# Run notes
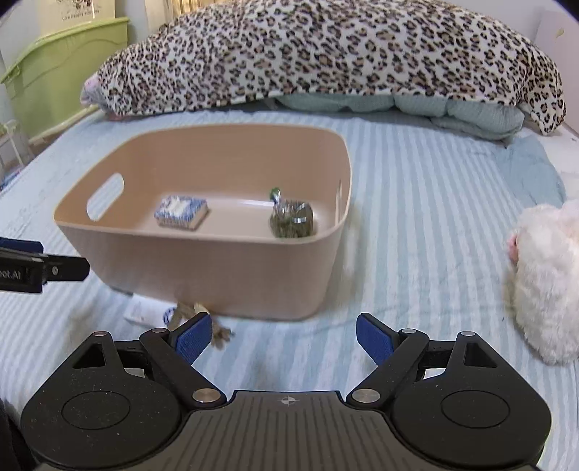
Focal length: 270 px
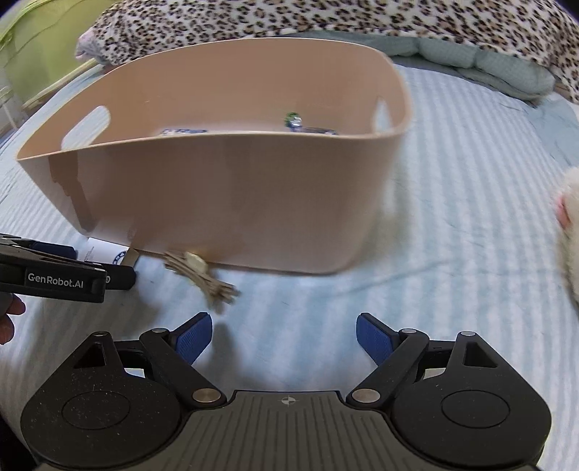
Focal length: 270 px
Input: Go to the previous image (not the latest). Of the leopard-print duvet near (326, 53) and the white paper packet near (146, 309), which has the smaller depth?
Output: Closer: the white paper packet
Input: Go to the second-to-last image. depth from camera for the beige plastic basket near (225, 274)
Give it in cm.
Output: Approximately 19.3 centimetres.
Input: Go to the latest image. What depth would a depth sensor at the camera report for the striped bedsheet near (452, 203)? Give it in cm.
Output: About 21.0 centimetres from the camera.
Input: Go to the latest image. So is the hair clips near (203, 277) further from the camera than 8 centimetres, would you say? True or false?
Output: true
